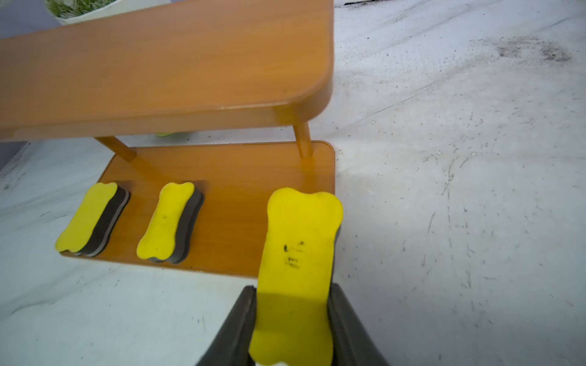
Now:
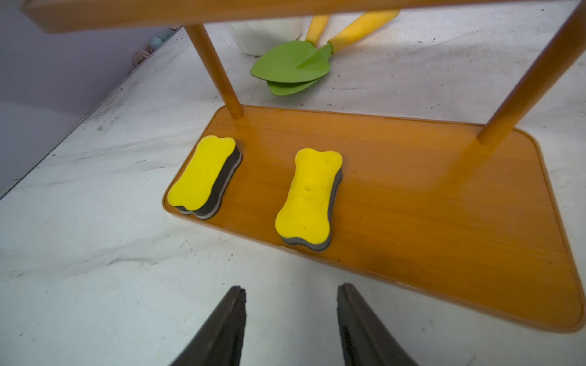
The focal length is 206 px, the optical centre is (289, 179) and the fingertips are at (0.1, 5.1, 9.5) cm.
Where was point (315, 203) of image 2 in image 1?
[168, 227]
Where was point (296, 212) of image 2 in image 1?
[153, 237]
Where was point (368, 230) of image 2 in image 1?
[215, 239]
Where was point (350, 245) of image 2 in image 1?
[201, 253]
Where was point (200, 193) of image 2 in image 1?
[83, 236]
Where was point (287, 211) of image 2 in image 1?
[147, 237]
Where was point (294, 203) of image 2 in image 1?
[152, 231]
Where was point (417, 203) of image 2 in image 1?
[251, 211]
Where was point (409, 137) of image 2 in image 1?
[256, 158]
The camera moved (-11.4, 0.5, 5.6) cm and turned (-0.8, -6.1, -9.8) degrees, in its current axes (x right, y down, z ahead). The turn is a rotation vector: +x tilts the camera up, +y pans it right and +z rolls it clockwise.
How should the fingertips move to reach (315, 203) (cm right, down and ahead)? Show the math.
In image 1: (168, 227)
Lens distortion: small
With the camera's turn undone = (168, 227) rotated by (0.8, 6.1, 9.8) degrees = (190, 203)
Shift in x = 190 - 315 = -125 px
Pixels from centre = 190 - 289 = -99 px
Depth = (focal length * move right - pixels from centre * move ahead) / shift = (206 * (-11.4) - (-99) * 5.6) / (-125) = (-2348.4 - (-554.4)) / (-125) = -1794 / (-125) = 14.4 cm
Right of the camera = (x - centre x) * depth / focal length = (315 - 289) * 14.4 / 206 = 1.8 cm
Down from the camera = (y - centre y) * depth / focal length = (203 - 179) * 14.4 / 206 = 1.7 cm
Offset = (right, down, depth) - fingertips = (1.8, 1.7, 14.4) - (0.1, 5.1, 9.5) = (1.7, -3.4, 4.9) cm
Between the fingers? no
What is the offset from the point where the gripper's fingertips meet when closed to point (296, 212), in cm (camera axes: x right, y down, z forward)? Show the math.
In image 1: (153, 237)
Lens distortion: small
With the camera's turn undone = (153, 237) rotated by (0.8, 6.1, 9.8) degrees = (176, 210)
Shift in x = 176 - 296 = -120 px
Pixels from centre = 176 - 289 = -113 px
Depth = (focal length * move right - pixels from centre * move ahead) / shift = (206 * (-11.4) - (-113) * 5.6) / (-120) = (-2348.4 - (-632.8)) / (-120) = -1715.6 / (-120) = 14.3 cm
Right of the camera ~ 0.5 cm
Down from the camera ~ 2.1 cm
Offset = (right, down, depth) - fingertips = (0.5, 2.1, 14.3) - (0.1, 5.1, 9.5) = (0.4, -3.0, 4.8) cm
Between the fingers? no
